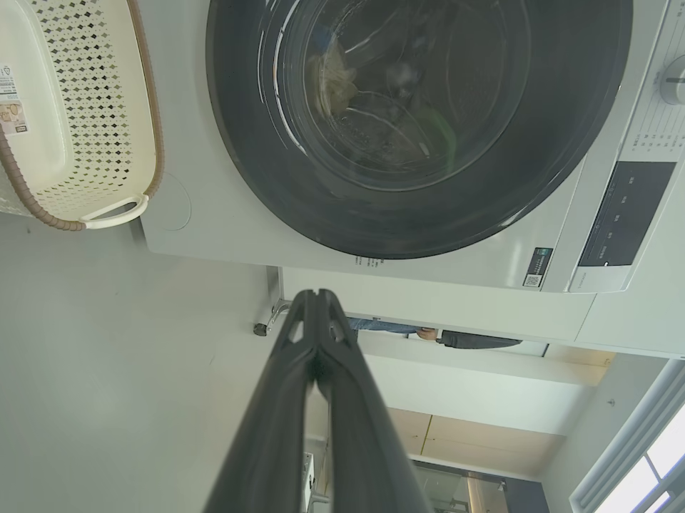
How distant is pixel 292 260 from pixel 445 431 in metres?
4.776

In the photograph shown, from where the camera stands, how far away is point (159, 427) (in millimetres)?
802

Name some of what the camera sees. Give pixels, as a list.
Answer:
- person (428, 333)

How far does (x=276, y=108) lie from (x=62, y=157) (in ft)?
1.053

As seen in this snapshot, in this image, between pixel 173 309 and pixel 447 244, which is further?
pixel 173 309

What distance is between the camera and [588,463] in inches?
157.87

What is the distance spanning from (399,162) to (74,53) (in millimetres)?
471

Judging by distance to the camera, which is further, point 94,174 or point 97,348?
point 97,348

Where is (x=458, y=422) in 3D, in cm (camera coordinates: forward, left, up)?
(448.3, -143.7, -208.3)

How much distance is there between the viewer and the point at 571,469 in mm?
4242

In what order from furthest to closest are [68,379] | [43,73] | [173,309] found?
[173,309] → [68,379] → [43,73]

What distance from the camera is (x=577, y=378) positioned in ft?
11.968

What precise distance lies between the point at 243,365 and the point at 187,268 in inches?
24.63

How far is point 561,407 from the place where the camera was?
4.043 m

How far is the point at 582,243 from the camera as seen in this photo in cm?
51.2

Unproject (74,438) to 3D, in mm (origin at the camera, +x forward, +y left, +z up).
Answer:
(545, 452, -310)

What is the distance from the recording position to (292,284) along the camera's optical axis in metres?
1.468

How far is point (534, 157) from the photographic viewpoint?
1.483 feet
